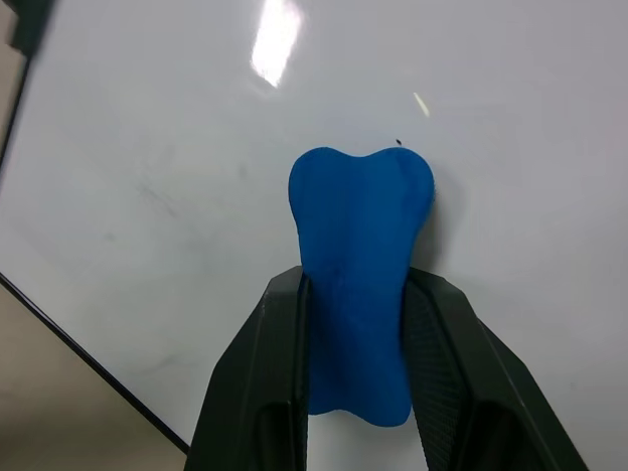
[request] How much farther from the camera is the spot at (47, 324) than the spot at (179, 273) (centimetres)? Format: JSON
[reply] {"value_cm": 2.6}
[request] Point to a blue eraser, then give the depth in centimetres. Format: JSON
[reply] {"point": [360, 268], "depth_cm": 8.6}
